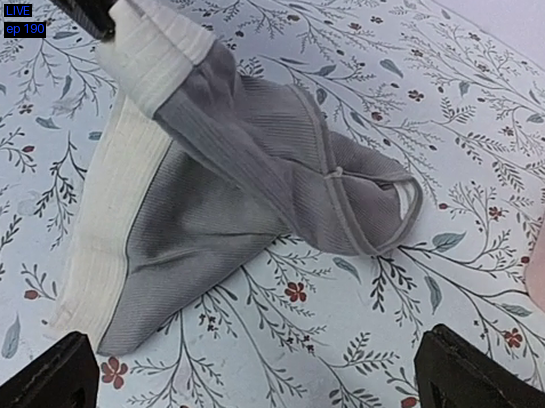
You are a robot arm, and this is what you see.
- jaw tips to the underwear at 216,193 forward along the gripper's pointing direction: 14.5 centimeters
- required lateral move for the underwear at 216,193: left
